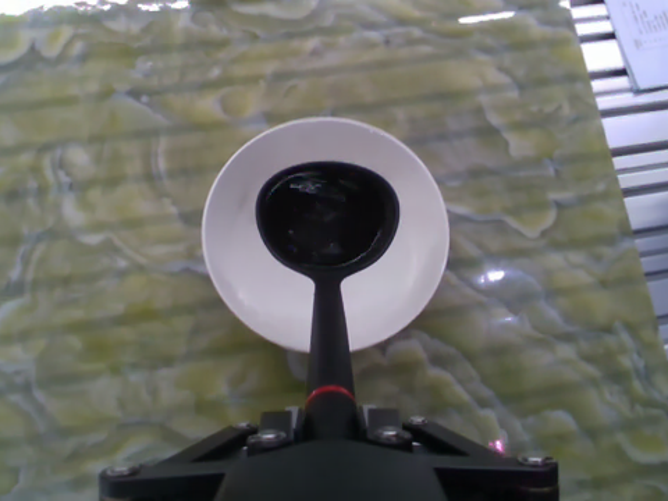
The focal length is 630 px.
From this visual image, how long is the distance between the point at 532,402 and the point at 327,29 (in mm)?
382

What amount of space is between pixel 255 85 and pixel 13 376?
316 mm

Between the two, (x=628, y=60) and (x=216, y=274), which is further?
(x=628, y=60)

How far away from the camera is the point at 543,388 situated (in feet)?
1.748

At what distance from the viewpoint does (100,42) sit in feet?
1.868

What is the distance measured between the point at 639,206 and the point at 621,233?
3.3 centimetres

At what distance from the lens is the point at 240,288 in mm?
469

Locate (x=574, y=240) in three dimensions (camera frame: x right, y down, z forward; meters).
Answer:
(0.216, -0.009, 0.565)

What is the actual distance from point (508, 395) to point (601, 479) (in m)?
0.100

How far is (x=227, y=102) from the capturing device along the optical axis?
0.567 metres

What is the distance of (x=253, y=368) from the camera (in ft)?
1.697

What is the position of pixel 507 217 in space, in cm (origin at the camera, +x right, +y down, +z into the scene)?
(15.6, -2.9, 56.4)

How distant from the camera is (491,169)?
574mm

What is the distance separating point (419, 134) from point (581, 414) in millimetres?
280

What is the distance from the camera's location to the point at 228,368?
0.516 meters

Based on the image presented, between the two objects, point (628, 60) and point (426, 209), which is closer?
point (426, 209)

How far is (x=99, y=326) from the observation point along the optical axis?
1.690 feet

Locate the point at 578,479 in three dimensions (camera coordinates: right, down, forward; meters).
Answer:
(0.201, 0.188, 0.519)

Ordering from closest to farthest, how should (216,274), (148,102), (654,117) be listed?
1. (216,274)
2. (148,102)
3. (654,117)

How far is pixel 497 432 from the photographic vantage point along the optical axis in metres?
0.522

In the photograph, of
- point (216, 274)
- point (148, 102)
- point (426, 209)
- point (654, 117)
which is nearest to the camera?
point (216, 274)

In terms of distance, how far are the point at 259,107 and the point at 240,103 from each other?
1.8 cm
